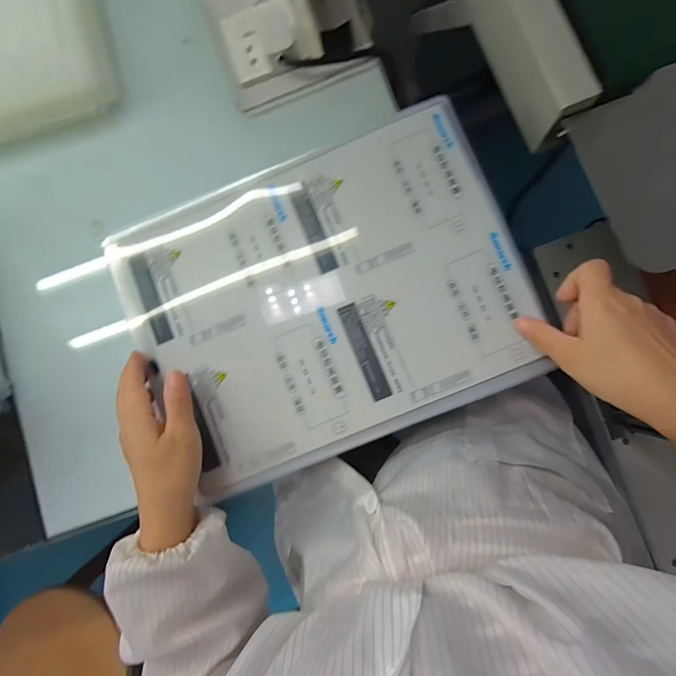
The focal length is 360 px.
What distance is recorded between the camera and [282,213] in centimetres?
36.8

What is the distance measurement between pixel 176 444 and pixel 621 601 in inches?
12.11

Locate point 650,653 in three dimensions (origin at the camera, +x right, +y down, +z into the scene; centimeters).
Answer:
(13.8, 13.9, 15.2)

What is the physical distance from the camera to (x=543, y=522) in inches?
10.27

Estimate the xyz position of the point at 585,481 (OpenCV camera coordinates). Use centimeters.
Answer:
(23.7, 13.7, 33.1)

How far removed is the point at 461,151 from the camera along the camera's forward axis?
35.0 cm

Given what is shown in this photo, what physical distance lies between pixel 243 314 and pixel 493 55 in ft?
1.379

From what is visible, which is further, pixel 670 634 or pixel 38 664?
pixel 38 664

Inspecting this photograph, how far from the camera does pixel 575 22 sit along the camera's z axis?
14.15 inches

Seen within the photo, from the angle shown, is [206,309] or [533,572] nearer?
[533,572]

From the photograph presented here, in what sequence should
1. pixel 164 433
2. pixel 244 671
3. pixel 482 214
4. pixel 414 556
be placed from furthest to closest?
pixel 482 214, pixel 164 433, pixel 414 556, pixel 244 671

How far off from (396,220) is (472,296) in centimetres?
10.5

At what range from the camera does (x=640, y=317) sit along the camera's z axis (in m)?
0.252

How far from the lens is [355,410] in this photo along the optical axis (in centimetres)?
34.3

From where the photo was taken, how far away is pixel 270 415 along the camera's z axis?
35.4cm

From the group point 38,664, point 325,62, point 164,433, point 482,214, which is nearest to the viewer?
point 164,433

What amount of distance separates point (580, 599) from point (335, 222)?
1.103ft

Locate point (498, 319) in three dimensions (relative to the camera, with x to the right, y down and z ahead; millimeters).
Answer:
(152, -17, 332)

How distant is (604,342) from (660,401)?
0.052 m

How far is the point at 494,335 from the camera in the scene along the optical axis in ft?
1.081

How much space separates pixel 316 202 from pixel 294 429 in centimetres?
22.7

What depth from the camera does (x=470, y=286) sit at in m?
0.337
